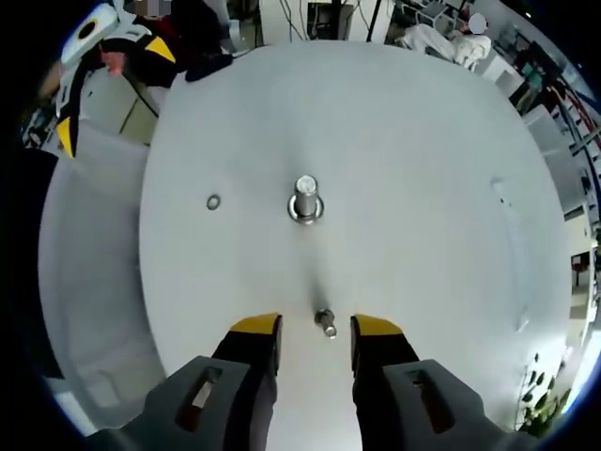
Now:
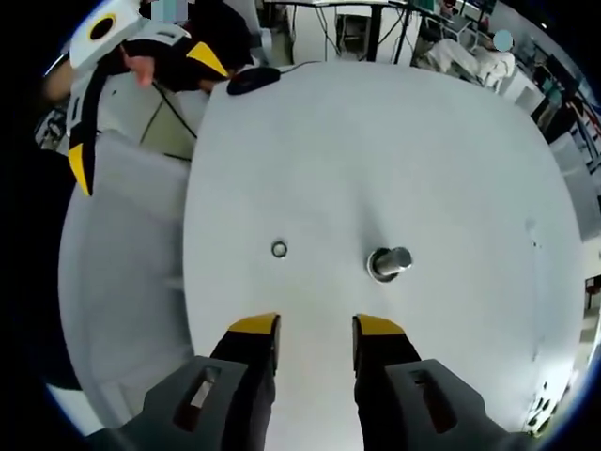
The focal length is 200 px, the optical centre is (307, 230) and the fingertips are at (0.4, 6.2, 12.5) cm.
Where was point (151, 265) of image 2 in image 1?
[115, 250]
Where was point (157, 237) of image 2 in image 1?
[120, 216]
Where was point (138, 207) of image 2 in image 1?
[105, 188]
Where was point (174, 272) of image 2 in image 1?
[134, 257]
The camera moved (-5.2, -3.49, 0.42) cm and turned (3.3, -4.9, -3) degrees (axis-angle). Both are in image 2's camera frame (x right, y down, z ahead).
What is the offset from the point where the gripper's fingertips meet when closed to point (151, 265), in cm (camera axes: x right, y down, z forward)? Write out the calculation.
Same point in image 1: (115, 250)
Lens distortion: too large to triangulate
Depth ~ 20.3 cm
Right of the camera ~ -20.6 cm
Down from the camera ~ 4.7 cm
Offset = (right, down, depth) - fingertips = (-20.6, 4.7, 20.3) - (0.4, 6.2, 12.5) = (-21.0, -1.5, 7.8) cm
Between the fingers? no
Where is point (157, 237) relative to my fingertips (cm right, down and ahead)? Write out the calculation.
Same point in image 1: (120, 216)
Lens distortion: too large to triangulate
Depth ~ 21.7 cm
Right of the camera ~ -20.5 cm
Down from the camera ~ 1.0 cm
Offset = (right, down, depth) - fingertips = (-20.5, 1.0, 21.7) - (0.4, 6.2, 12.5) = (-20.9, -5.2, 9.2) cm
Between the fingers? no
